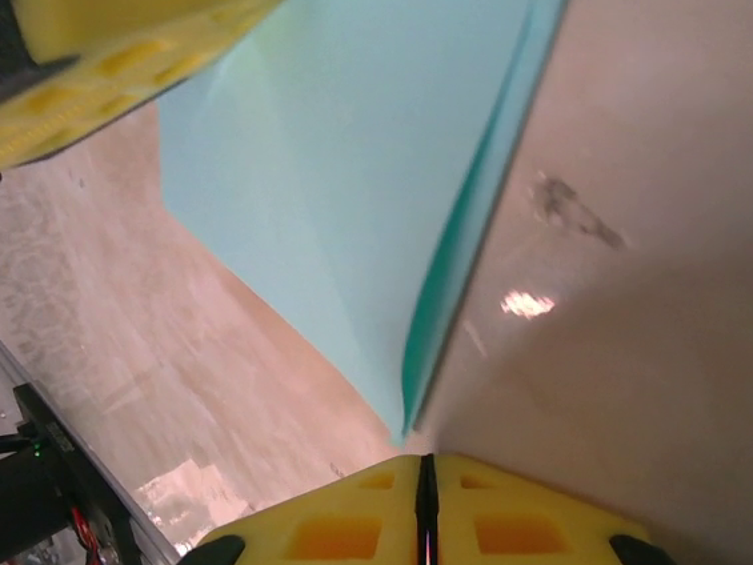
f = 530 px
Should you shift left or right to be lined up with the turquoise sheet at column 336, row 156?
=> For the turquoise sheet at column 336, row 156, it's left.
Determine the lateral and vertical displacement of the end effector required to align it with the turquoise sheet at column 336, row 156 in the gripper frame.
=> The gripper should go 1.6 centimeters left and 5.3 centimeters up.
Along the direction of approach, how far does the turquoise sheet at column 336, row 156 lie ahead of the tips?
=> Close to 1.9 centimeters.
